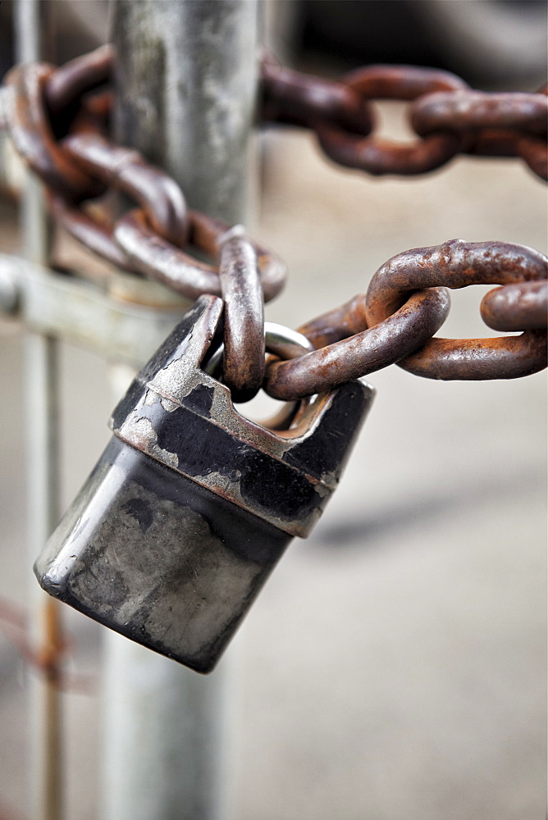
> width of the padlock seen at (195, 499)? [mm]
54
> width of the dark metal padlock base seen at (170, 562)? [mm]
54
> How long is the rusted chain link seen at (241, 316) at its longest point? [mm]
44
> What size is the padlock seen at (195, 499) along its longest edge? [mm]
92
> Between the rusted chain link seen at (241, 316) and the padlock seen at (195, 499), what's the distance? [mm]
50
